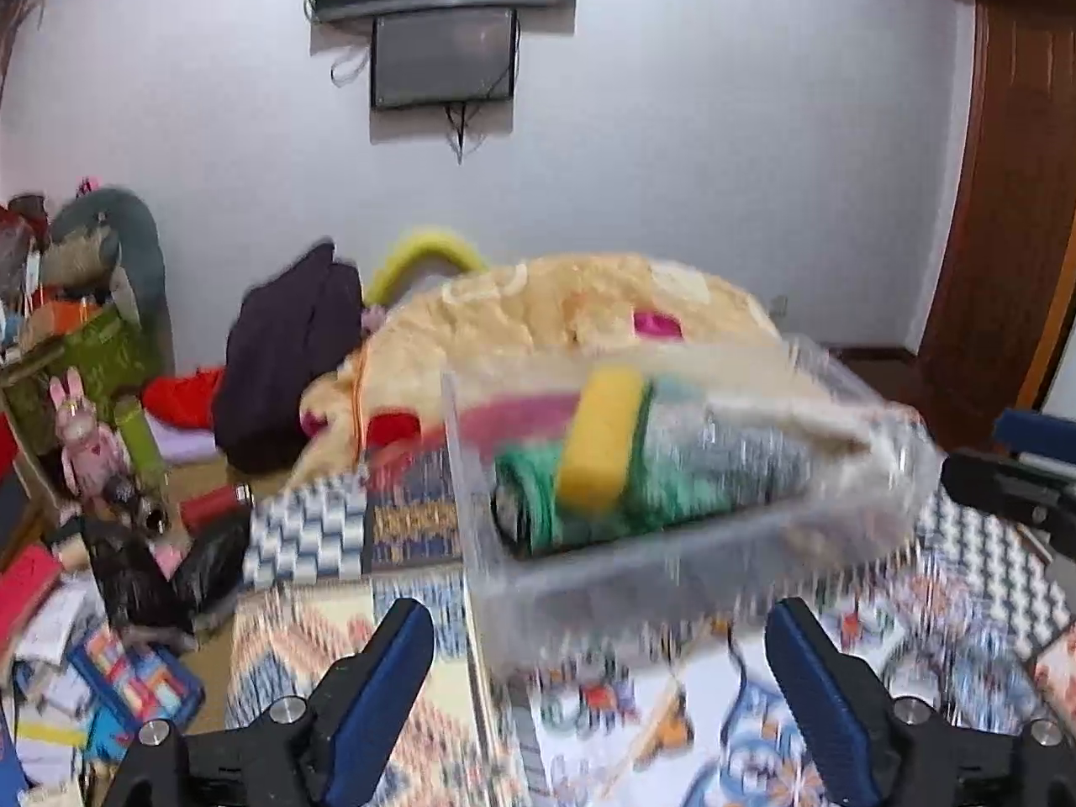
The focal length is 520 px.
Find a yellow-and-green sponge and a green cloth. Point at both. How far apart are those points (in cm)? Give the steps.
Yellow-and-green sponge: pixel (603, 440), depth ≈ 20.2 cm
Green cloth: pixel (535, 472), depth ≈ 21.5 cm
Offset in the image plane ≈ 3.1 cm
Depth offset = 21.5 - 20.2 = 1.3 cm
Distance = sqrt(offset in the image plane^2 + depth offset^2) = sqrt(3.1^2 + 1.3^2) = 3.4 cm
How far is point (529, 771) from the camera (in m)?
0.190
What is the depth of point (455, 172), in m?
1.286
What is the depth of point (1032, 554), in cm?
28.8
